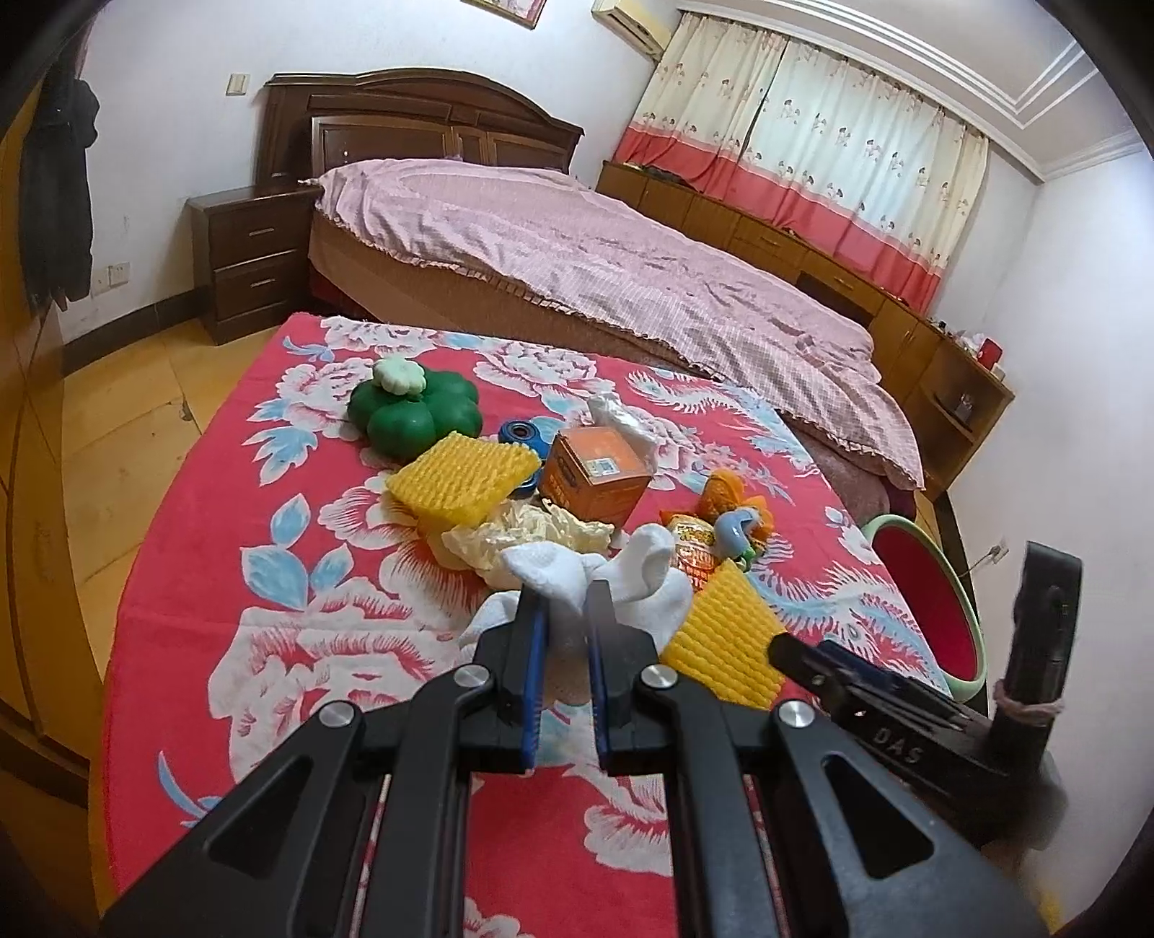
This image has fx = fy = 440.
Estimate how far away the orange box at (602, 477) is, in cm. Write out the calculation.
Physical span ≈ 6.0 cm
Edge pixels: (551, 445), (638, 499)
Apparent span = √((638 - 551)² + (499 - 445)²) = 102 px
Depth = focal length · physical span / apparent span = 440 · 6.0 / 102 = 25.9 cm
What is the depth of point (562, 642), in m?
0.11
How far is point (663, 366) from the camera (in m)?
0.80
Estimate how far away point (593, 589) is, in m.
0.11
